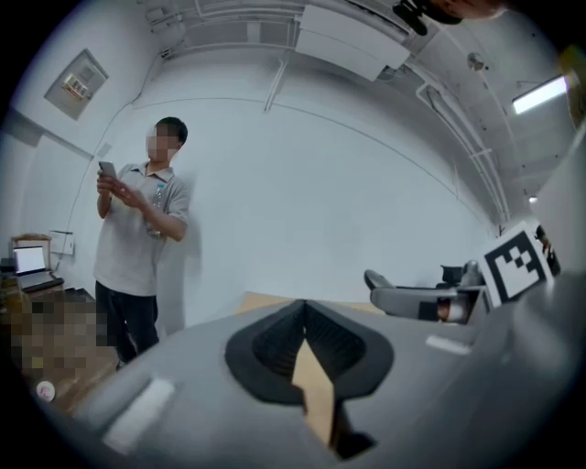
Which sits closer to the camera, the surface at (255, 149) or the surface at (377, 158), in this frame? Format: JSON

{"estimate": "surface at (255, 149)"}

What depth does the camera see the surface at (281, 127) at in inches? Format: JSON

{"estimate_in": 33.0}

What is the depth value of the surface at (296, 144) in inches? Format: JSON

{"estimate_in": 33.7}

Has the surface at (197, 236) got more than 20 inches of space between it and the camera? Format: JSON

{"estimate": true}

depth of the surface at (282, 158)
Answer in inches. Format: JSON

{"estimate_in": 32.8}

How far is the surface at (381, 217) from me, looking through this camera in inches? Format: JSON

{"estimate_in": 37.8}

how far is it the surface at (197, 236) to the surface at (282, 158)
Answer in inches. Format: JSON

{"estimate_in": 28.5}

